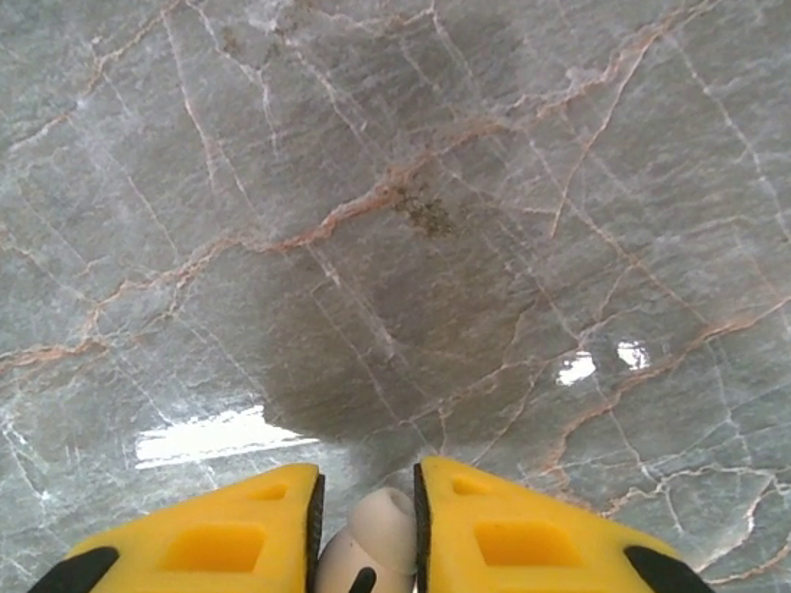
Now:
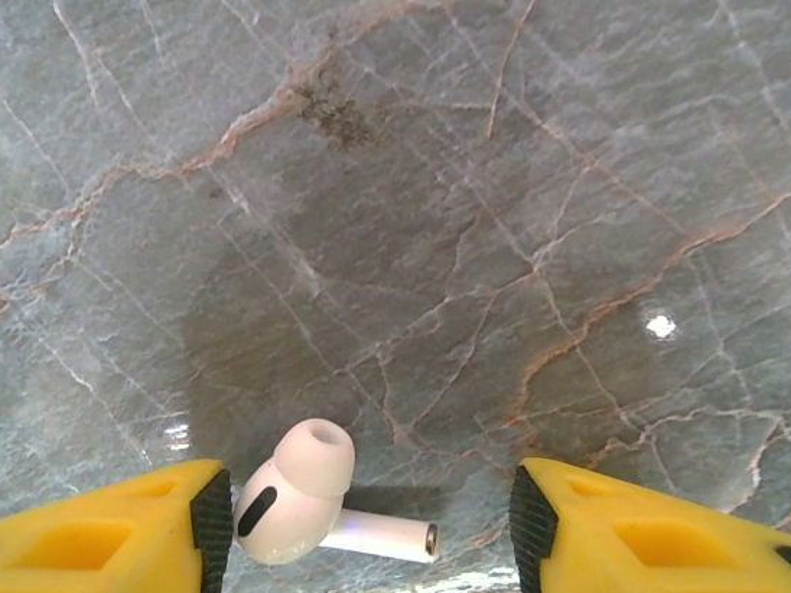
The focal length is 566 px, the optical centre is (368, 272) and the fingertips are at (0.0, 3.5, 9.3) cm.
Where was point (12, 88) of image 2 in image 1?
[137, 167]
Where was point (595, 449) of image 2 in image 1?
[618, 495]
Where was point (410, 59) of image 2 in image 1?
[492, 170]
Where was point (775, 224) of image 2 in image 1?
[780, 320]
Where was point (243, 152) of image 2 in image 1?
[339, 234]
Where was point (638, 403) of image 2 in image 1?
[657, 459]
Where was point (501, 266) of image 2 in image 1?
[552, 341]
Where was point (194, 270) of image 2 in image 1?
[283, 330]
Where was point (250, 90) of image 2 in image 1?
[351, 184]
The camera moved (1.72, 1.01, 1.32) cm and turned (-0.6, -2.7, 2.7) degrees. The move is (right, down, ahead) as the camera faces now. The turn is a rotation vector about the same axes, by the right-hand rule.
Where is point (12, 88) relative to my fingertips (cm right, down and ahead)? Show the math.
Same point in image 1: (137, 167)
Lens distortion: small
Corrected for the turn = (137, 167) rotated by (0.6, 2.7, -2.7) degrees = (162, 173)
Disparity in x = 162 − 12 = 150 px
Pixels from centre = 162 − 368 = -206 px
Depth = (focal length × move right − pixels from centre × move ahead) ÷ disparity = (566 × 1.72 − (-206) × 1.32) ÷ 150 = (973.52 − (-271.92)) ÷ 150 = 1245.44 ÷ 150 = 8.3 cm
Right of the camera = (x − centre x) × depth ÷ focal length = (12 − 368) × 8.3 ÷ 566 = -5.2 cm
Down from the camera = (y − centre y) × depth ÷ focal length = (88 − 272) × 8.3 ÷ 566 = -2.7 cm
Offset = (right, down, depth) − fingertips = (-5.2, -2.7, 8.3) − (0.0, 3.5, 9.3) = (-5.2, -6.2, -1.0) cm
Between the fingers? no
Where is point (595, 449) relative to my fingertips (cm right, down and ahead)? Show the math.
Same point in image 1: (618, 495)
Lens distortion: small
Corrected for the turn = (618, 495) rotated by (0.6, 2.7, -2.7) degrees = (660, 480)
Disparity in x = 660 − 595 = 65 px
Pixels from centre = 660 − 368 = 292 px
Depth = (focal length × move right − pixels from centre × move ahead) ÷ disparity = (566 × 1.72 − 292 × 1.32) ÷ 65 = (973.52 − 385.44) ÷ 65 = 588.08 ÷ 65 = 9.0 cm
Right of the camera = (x − centre x) × depth ÷ focal length = (595 − 368) × 9.0 ÷ 566 = 3.6 cm
Down from the camera = (y − centre y) × depth ÷ focal length = (449 − 272) × 9.0 ÷ 566 = 2.8 cm
Offset = (right, down, depth) − fingertips = (3.6, 2.8, 9.0) − (0.0, 3.5, 9.3) = (3.6, -0.7, -0.3) cm
Between the fingers? maybe
